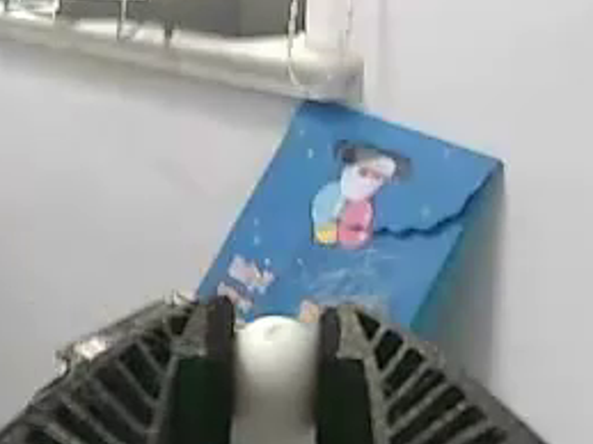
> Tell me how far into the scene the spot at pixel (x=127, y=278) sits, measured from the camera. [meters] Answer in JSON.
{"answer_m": 1.093}
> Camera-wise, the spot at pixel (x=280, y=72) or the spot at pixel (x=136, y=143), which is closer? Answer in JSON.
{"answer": "spot at pixel (x=280, y=72)"}
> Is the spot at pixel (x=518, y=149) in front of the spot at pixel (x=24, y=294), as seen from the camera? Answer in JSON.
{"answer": true}
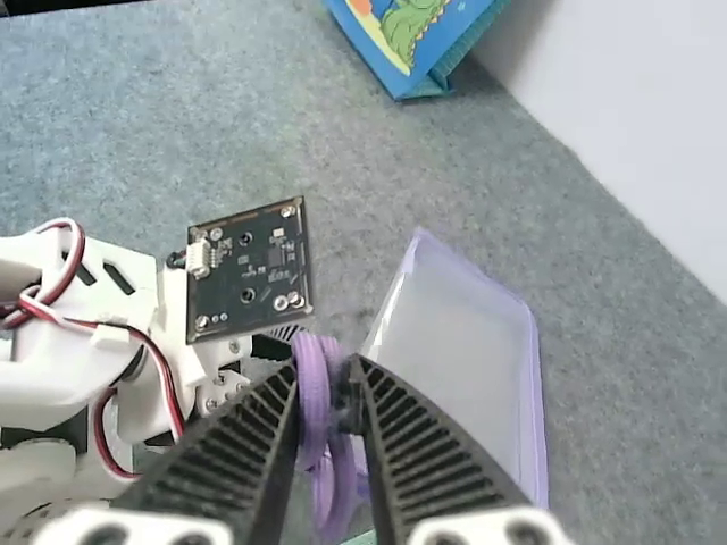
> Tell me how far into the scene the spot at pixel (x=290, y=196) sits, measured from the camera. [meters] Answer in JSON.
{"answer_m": 0.454}
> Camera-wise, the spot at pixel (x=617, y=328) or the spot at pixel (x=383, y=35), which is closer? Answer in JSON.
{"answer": "spot at pixel (x=617, y=328)"}
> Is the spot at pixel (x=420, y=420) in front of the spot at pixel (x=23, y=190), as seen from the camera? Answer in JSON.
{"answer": true}
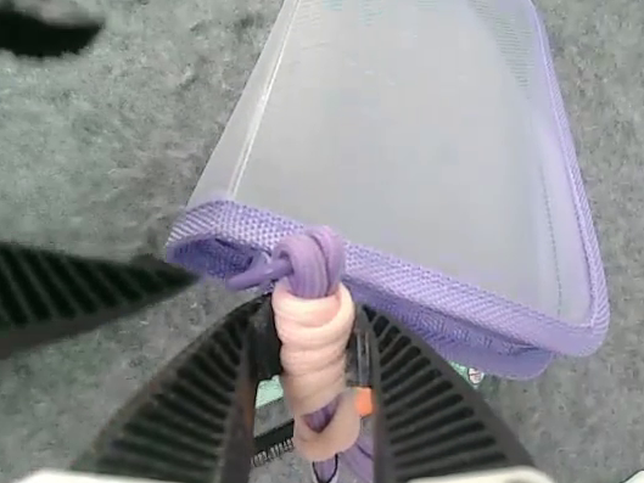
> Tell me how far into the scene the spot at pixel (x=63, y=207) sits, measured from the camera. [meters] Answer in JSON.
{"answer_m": 0.235}
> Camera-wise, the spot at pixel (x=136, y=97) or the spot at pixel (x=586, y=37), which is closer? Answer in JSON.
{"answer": "spot at pixel (x=136, y=97)"}
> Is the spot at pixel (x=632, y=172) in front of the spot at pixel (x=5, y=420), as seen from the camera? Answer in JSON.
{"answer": false}
